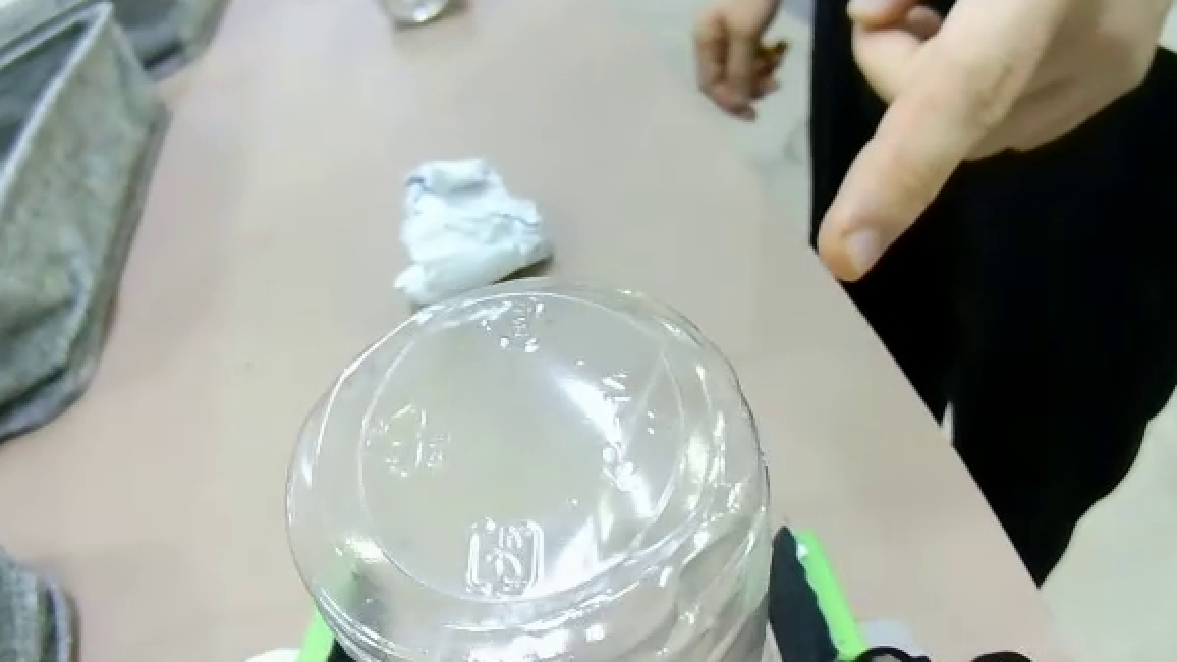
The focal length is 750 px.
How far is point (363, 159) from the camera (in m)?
0.34
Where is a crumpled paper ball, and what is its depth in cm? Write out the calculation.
Location: (467, 229)
Edge pixels: (402, 242), (525, 200)
Size in pixels = √((525 − 402)² + (242 − 200)²) = 130 px
True size ≈ 4.5 cm
Depth = focal length × true size ÷ size in pixels = 750 × 4.5 ÷ 130 = 26.0 cm
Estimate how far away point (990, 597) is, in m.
0.16
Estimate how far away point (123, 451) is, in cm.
24.1
